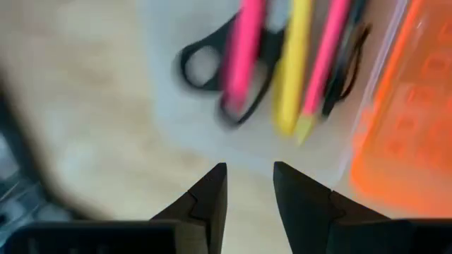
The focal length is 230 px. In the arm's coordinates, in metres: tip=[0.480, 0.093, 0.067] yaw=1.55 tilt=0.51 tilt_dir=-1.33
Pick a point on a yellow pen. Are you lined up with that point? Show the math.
Yellow pen: pixel (293, 70)
Spot straight below the gripper: (283, 122)
Error right in the image: about 0.002 m
Error up in the image: about 0.036 m
Image right, in the arm's axes = (cos(yaw), sin(yaw)) = (cos(1.55), sin(1.55)) = (0.021, 1.000)
Image up, in the arm's axes = (-sin(yaw), cos(yaw)) = (-1.000, 0.021)
Move = error right * image right + error up * image up = 0.002 * (0.021, 1.000) + 0.036 * (-1.000, 0.021) = (-0.036, 0.003) m
New position = tip + move = (0.480, 0.093) + (-0.036, 0.003) = (0.444, 0.096) m
Length of the move = sqrt((-0.036)^2 + 0.003^2) = 0.036 m
Lined up (within 0.02 m)? 0.036 >= 0.02, so no
